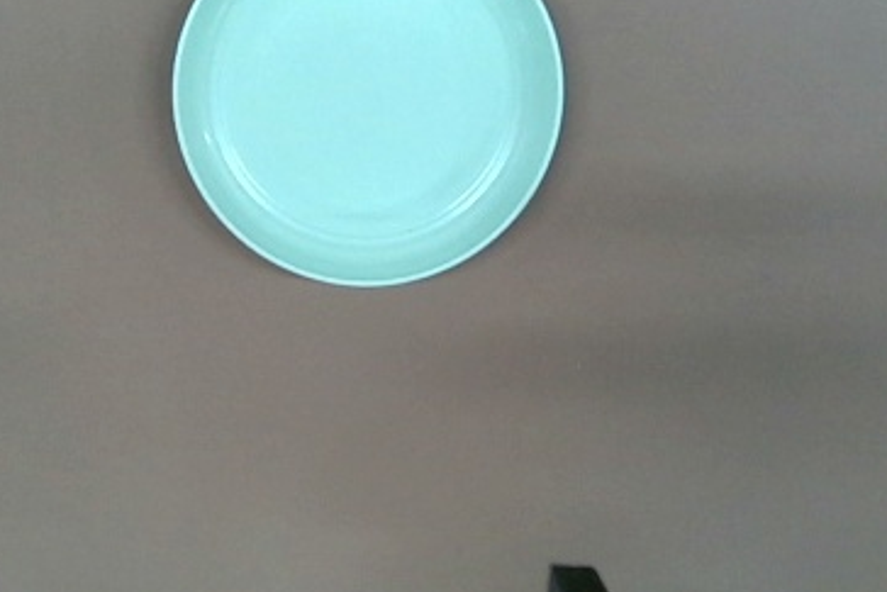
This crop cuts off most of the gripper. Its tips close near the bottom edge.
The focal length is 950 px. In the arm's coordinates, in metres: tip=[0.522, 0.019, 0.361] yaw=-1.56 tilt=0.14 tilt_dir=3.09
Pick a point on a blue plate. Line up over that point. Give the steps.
Blue plate: pixel (369, 74)
Going straight down, the gripper lands at: (318, 184)
Error right in the picture: about 0.028 m
Error up in the picture: about 0.059 m
Picture right, in the arm's axes = (cos(yaw), sin(yaw)) = (cos(-1.56), sin(-1.56)) = (0.011, -1.000)
Picture up, in the arm's axes = (-sin(yaw), cos(yaw)) = (1.000, 0.011)
Move = error right * picture right + error up * picture up = 0.028 * (0.011, -1.000) + 0.059 * (1.000, 0.011) = (0.059, -0.027) m
Target = tip + move = (0.522, 0.019) + (0.059, -0.027) = (0.581, -0.008) m
Length of the move = sqrt(0.059^2 + (-0.027)^2) = 0.065 m
Lined up before moving (within 0.02 m)? 0.065 >= 0.02, so no
